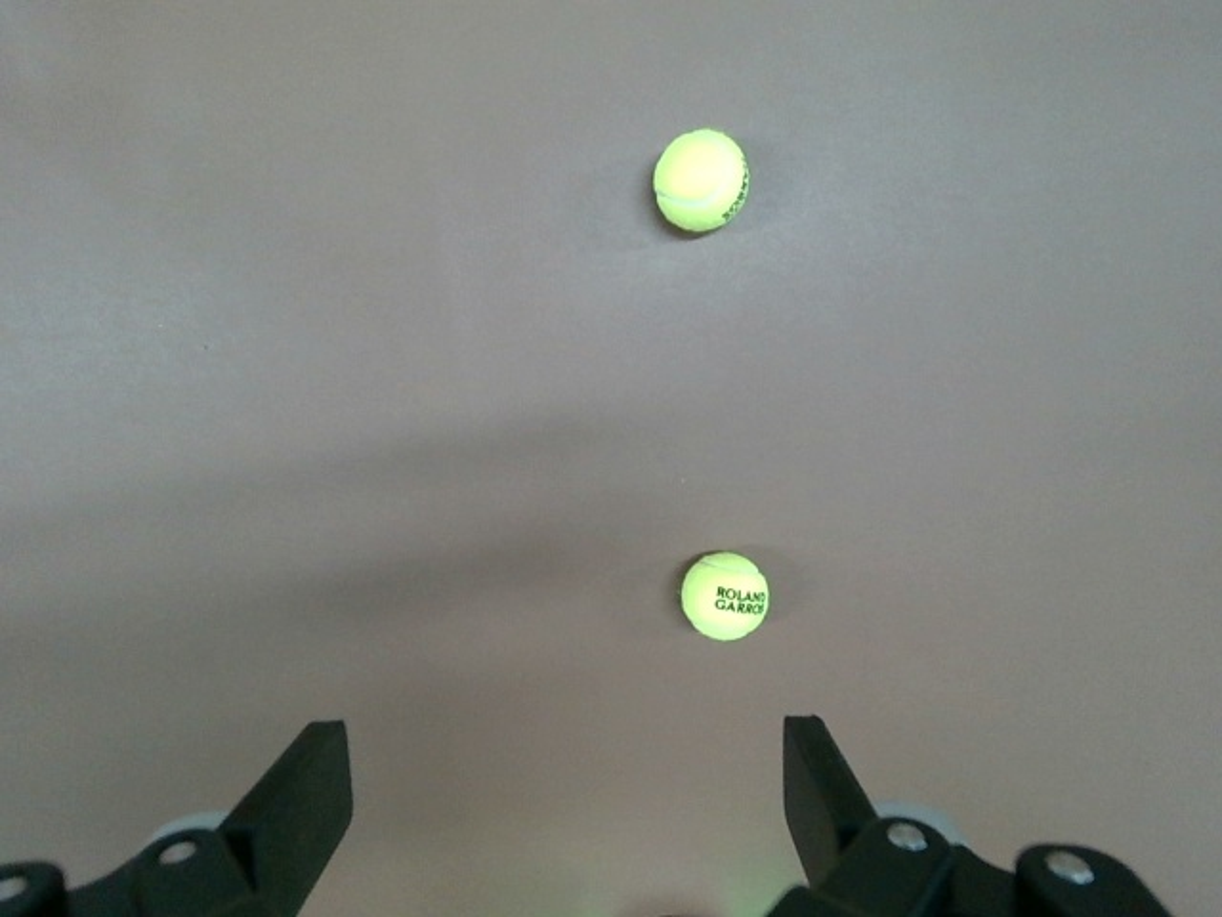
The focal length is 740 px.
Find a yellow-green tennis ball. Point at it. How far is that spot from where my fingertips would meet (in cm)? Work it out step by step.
Where the fingertips would meet: pixel (566, 730), depth ≈ 16.4 cm
Yellow-green tennis ball: pixel (701, 176), depth ≈ 50.0 cm
Forward = object depth - fingertip depth = 50.0 - 16.4 = 33.6 cm
Right of the fingertips ≈ 6.9 cm
Down from the fingertips ≈ -25.3 cm
Distance = √(forward² + right² + down²) = √(33.6² + 6.9² + (-25.3)²) = 42.6 cm
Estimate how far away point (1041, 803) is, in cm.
66.3
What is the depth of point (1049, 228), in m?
0.56
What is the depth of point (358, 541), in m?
0.62
